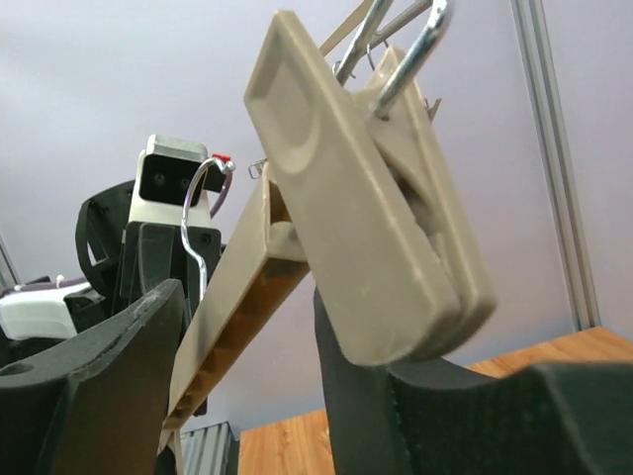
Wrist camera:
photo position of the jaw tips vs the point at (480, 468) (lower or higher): Higher
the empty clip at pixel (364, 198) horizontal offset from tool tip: Right 22 millimeters
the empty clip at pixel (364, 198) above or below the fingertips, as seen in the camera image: Above
